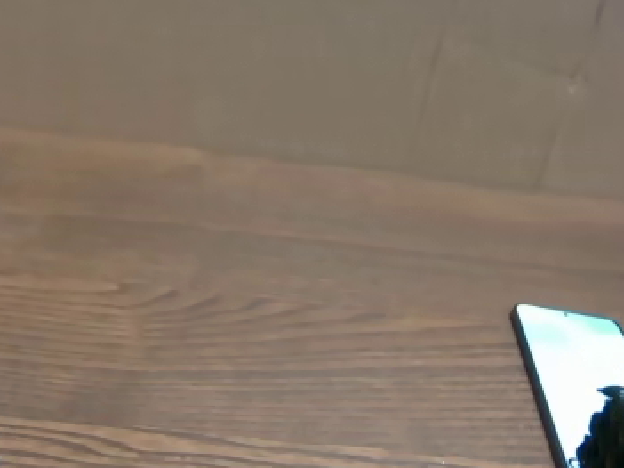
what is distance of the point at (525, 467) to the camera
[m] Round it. Roughly 0.32 metres.
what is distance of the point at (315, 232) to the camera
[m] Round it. Roughly 0.50 metres.
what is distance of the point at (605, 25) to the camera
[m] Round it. Roughly 0.58 metres.
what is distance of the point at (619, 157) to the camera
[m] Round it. Roughly 0.64 metres.
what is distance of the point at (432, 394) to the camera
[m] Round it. Roughly 0.35 metres.
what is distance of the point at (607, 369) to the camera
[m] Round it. Roughly 0.38 metres.
